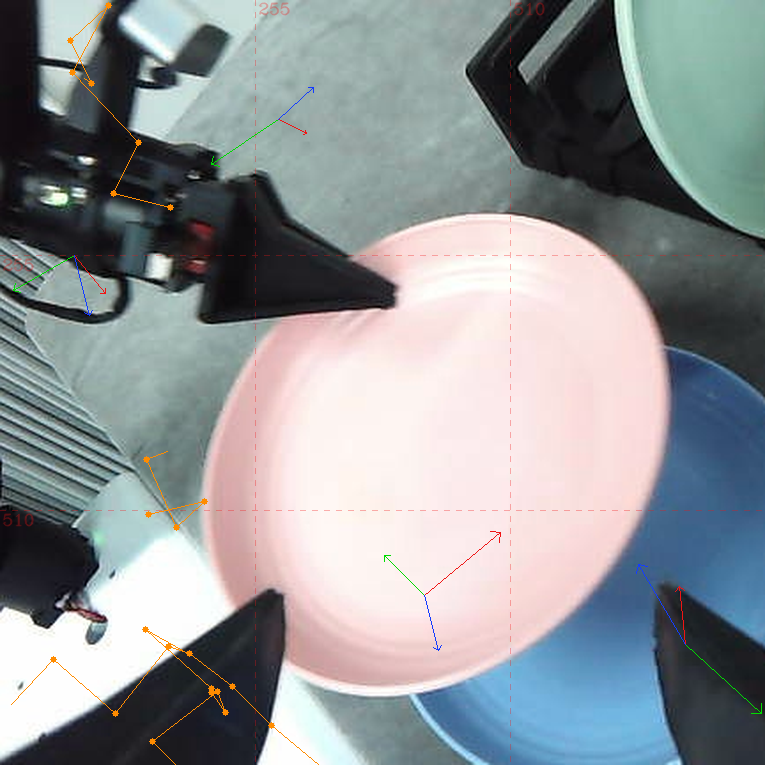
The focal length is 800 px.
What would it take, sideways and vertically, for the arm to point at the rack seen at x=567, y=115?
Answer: 5.6 cm right; 7.0 cm up
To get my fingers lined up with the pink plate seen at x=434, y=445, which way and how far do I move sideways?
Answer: 1.4 cm left
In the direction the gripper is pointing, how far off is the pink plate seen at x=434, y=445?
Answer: 20.6 cm
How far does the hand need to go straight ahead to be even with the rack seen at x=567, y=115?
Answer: 37.2 cm
